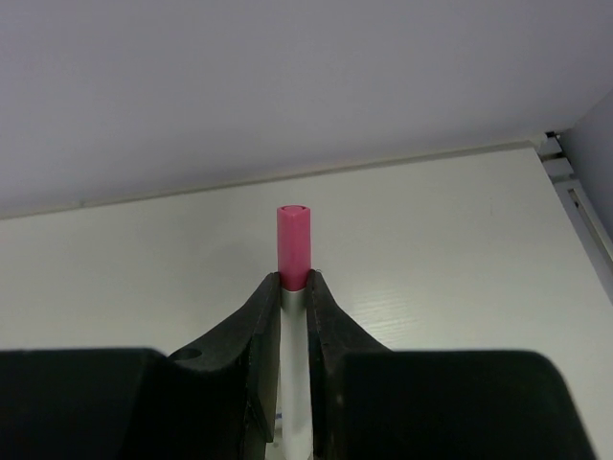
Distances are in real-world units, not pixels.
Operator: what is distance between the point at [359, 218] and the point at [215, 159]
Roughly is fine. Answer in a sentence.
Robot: A straight line from the point at [359, 218] to the point at [215, 159] would be 6 in long.
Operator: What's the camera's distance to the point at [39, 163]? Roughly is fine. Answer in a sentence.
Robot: The z-distance from the camera to the point at [39, 163] is 13 in.
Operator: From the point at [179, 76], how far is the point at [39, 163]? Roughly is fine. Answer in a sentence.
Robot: The point at [179, 76] and the point at [39, 163] sit about 6 in from each other.
